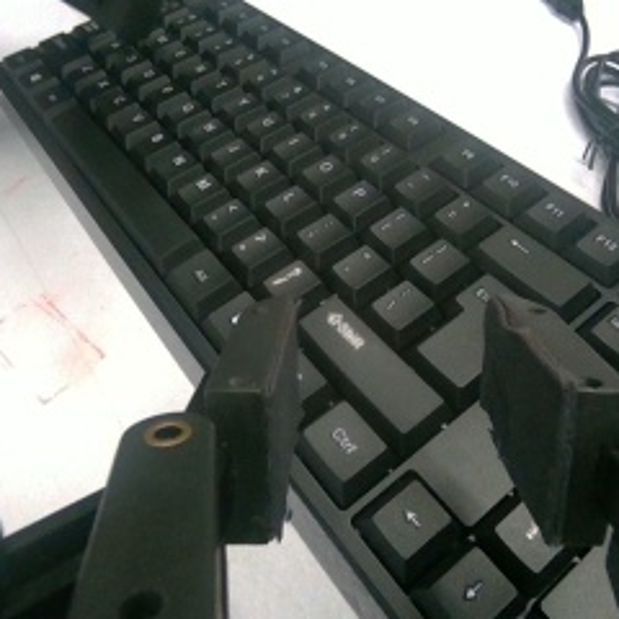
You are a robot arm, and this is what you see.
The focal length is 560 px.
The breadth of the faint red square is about 0.022 meters.
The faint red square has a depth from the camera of 0.187 meters.
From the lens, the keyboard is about 0.195 meters away.
